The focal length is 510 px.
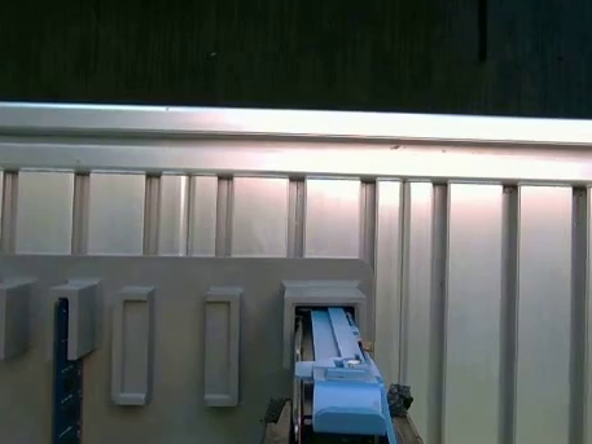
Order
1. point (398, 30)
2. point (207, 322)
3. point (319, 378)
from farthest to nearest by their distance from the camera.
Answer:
point (398, 30), point (207, 322), point (319, 378)

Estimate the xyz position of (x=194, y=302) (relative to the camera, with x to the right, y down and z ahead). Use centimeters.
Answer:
(-5.3, 4.2, 27.2)

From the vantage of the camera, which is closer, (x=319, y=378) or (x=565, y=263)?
(x=319, y=378)

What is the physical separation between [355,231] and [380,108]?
853 millimetres

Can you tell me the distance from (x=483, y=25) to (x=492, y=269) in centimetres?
96.1

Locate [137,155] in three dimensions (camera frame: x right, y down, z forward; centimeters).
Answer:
(-8.7, -3.6, 28.2)

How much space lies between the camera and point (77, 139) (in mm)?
282

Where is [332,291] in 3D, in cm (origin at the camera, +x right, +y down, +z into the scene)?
(1.8, 3.4, 25.2)

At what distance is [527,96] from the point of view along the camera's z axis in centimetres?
108.2

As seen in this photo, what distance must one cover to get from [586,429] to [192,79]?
3.246 feet

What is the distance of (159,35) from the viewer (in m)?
1.092

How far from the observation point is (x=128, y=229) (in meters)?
0.282

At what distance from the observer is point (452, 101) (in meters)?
1.083

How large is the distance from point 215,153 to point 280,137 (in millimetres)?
37

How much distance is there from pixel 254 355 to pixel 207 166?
10.5 cm

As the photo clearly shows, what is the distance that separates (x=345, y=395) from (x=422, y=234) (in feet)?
0.565

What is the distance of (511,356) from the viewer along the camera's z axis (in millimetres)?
284

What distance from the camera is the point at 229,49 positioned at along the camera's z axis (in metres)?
1.090

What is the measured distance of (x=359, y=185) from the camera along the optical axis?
0.930ft

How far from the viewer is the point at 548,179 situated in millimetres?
283

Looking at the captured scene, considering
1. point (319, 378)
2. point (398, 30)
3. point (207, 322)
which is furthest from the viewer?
point (398, 30)

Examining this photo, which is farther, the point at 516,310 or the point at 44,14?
the point at 44,14
